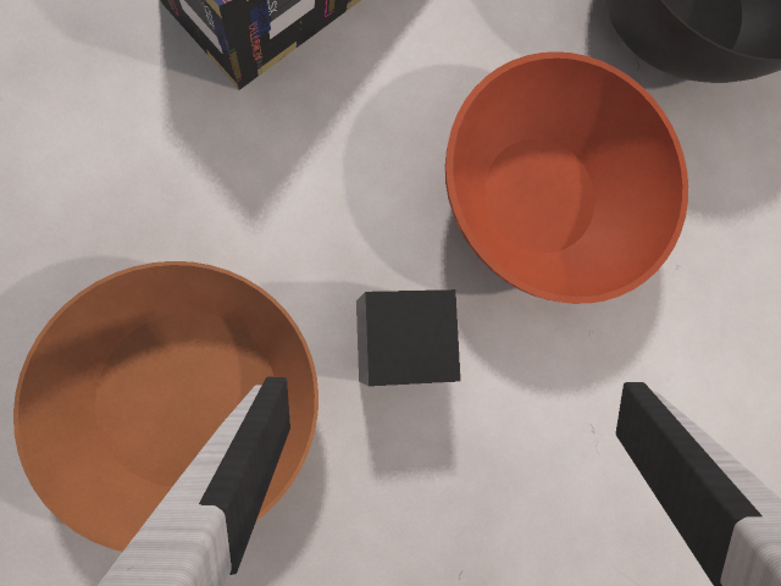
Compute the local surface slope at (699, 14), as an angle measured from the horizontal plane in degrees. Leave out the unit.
0
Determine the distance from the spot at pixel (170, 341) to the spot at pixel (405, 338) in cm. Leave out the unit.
10
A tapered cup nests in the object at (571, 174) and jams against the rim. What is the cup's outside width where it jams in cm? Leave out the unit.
10
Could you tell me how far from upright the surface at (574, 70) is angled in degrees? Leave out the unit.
19
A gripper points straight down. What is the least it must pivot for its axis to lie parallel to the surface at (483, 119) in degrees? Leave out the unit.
41
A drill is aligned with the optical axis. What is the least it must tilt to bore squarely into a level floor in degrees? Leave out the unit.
11
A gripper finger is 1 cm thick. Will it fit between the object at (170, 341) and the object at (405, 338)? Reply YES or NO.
YES
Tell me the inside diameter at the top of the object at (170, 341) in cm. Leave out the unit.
10
